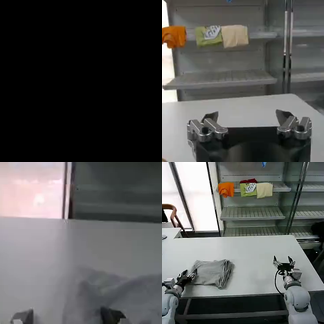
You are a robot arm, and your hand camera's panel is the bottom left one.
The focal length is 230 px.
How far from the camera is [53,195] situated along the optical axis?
1.656 metres

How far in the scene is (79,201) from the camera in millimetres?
1172

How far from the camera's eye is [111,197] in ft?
4.359

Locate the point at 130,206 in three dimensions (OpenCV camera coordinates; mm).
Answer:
(233, -173, 1152)

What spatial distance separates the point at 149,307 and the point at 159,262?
15.9cm

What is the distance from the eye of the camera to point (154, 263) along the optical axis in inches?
15.03

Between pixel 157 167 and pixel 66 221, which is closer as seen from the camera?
pixel 66 221

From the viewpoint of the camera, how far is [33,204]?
1.679m

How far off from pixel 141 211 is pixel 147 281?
0.889 m

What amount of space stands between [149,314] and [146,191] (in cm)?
138.4

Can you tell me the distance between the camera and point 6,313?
22.3 cm

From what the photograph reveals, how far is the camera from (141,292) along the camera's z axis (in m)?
0.273

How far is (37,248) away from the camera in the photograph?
1.295 ft

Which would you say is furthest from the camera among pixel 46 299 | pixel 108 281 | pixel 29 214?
pixel 29 214

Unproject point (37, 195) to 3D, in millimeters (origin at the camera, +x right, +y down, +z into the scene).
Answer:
(-318, -337, 1659)

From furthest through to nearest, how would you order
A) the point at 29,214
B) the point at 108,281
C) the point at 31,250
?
the point at 29,214, the point at 31,250, the point at 108,281

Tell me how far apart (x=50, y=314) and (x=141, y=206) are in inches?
40.19

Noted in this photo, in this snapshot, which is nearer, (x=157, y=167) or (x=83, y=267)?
(x=83, y=267)

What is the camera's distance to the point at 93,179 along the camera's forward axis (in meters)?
1.461

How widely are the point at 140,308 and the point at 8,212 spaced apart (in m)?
1.600

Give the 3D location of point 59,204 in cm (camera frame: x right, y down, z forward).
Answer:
(-15.9, -27.5, 167.1)

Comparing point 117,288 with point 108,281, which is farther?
point 108,281

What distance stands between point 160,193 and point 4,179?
3.439 ft
